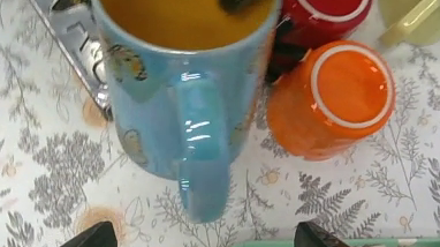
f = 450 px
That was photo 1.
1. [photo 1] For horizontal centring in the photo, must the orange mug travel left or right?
Left.
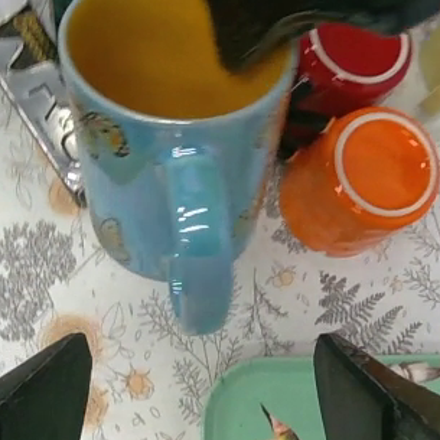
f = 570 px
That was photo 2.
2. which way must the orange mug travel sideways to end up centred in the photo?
Left.
